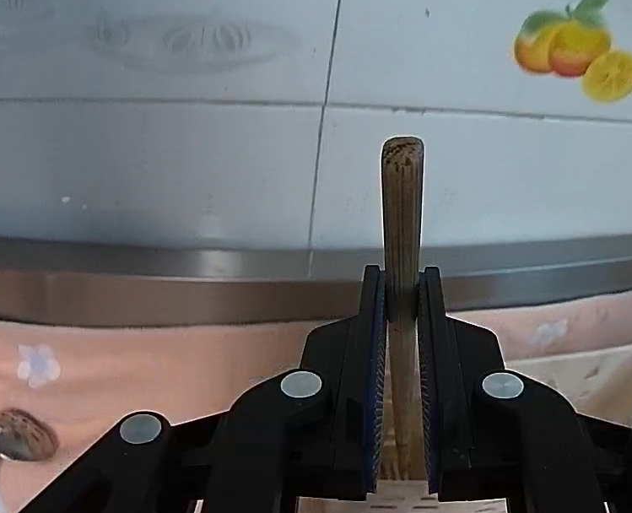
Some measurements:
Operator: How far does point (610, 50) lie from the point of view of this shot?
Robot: 25 cm
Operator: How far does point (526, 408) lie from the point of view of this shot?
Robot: 7 cm
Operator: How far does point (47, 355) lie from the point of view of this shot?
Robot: 36 cm
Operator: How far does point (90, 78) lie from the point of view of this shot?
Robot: 25 cm
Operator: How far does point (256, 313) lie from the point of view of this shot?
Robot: 35 cm
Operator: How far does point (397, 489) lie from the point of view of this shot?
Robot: 23 cm
